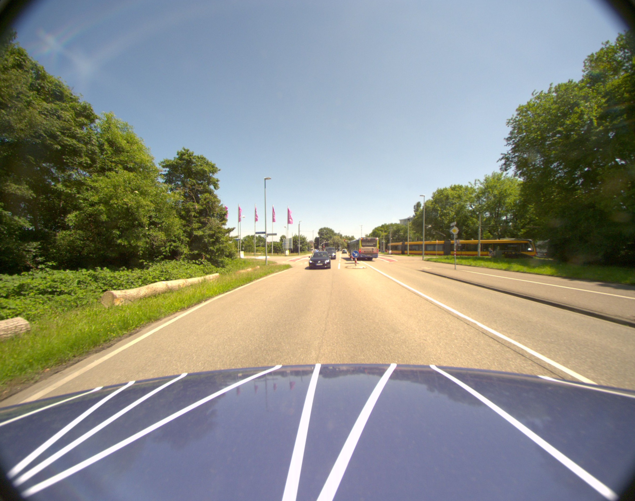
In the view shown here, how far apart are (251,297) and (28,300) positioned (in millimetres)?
5705

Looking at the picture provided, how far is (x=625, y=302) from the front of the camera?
6.33 metres

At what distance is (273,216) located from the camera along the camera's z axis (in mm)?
52696

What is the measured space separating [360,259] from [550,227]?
19.8m

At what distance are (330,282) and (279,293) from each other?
11.0 feet

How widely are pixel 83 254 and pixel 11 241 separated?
4.38 meters

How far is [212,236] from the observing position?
1754 centimetres

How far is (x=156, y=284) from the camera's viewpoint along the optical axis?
910 centimetres

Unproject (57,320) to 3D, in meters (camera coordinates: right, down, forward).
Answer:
(-6.45, 1.66, 5.50)

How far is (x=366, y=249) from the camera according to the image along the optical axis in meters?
28.3

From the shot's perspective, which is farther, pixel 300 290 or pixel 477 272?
pixel 477 272

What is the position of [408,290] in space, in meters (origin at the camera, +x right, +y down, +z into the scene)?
(3.52, 1.47, 8.71)

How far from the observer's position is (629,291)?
7.48 metres

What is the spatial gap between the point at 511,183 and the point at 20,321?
68.6 meters

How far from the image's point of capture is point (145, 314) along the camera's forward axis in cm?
507

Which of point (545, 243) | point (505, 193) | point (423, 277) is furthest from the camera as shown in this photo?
point (505, 193)

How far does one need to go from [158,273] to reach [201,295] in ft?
12.1

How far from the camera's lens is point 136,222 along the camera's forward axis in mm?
11755

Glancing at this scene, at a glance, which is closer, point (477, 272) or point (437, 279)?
point (437, 279)

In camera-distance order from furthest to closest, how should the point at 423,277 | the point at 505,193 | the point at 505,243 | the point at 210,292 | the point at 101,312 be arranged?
the point at 505,193, the point at 505,243, the point at 423,277, the point at 210,292, the point at 101,312

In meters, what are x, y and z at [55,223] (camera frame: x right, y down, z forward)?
(-15.32, -1.73, 12.97)

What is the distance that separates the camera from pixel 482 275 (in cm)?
1282

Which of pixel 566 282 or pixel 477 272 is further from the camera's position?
pixel 477 272
